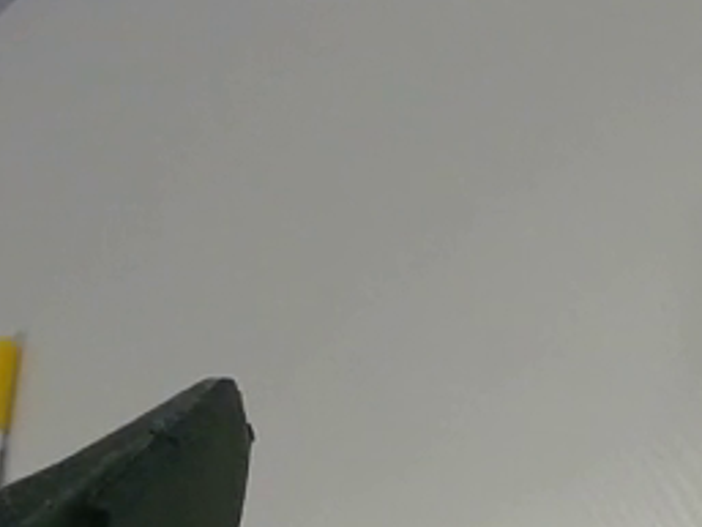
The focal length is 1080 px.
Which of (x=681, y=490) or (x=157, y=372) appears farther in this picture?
(x=157, y=372)

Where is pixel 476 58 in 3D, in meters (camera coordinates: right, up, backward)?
(0.049, 0.079, -0.416)

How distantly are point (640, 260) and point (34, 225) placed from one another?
1.054ft

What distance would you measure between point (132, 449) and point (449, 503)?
241 mm

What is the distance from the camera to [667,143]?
34.9 centimetres

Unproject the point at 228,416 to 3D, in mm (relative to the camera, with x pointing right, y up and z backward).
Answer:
(-16, -21, -149)

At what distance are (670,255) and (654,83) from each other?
66mm

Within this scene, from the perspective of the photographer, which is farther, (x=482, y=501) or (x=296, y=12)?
(x=296, y=12)

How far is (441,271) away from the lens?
0.386 m

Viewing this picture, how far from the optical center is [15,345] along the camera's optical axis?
20.41 inches

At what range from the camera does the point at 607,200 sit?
1.165 feet

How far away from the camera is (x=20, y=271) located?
53.9cm

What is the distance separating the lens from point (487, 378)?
35.8cm

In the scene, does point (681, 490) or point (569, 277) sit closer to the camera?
point (681, 490)

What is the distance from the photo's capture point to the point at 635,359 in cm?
32.7

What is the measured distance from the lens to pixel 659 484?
1.007ft

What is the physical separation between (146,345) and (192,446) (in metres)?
0.338

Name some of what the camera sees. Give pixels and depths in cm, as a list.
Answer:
- yellow pen (4, 378): 50.9 cm
